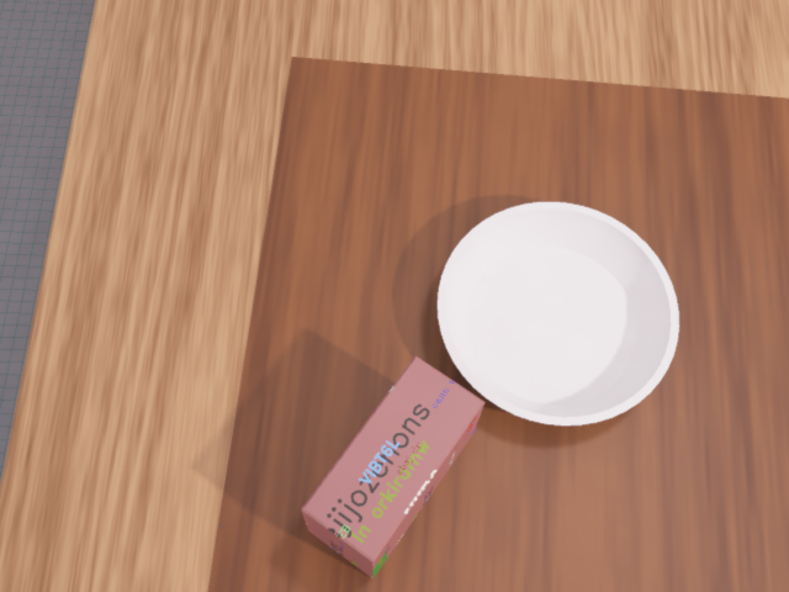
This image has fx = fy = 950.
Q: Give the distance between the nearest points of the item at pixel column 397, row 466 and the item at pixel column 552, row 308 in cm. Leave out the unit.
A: 1.0
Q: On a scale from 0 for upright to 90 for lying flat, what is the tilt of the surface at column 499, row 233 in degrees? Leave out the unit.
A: 30
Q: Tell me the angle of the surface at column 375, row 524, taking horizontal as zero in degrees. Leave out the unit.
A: 0
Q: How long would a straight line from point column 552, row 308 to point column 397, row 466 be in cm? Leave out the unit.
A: 10.9
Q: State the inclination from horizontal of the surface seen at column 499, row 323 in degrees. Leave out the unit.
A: 0
